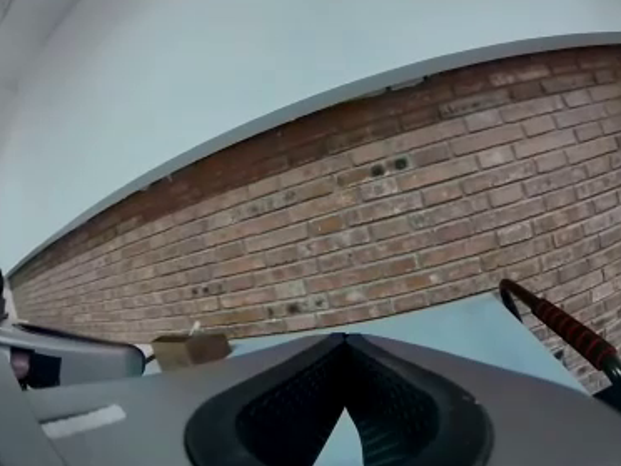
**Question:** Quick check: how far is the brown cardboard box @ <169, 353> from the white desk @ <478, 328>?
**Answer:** 850 millimetres

